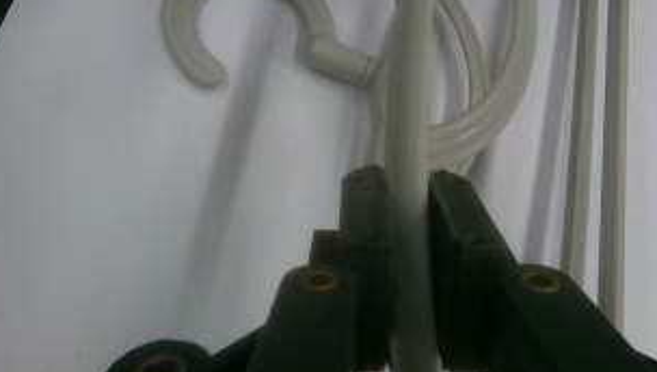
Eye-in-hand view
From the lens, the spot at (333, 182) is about 18.6 centimetres away.
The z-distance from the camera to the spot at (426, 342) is 8.4 centimetres.
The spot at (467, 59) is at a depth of 21.4 centimetres.
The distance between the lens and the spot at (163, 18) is 17.4 centimetres.
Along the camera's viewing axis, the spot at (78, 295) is 15.2 centimetres out.
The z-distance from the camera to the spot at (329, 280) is 7.1 centimetres.
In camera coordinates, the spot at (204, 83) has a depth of 17.5 centimetres.
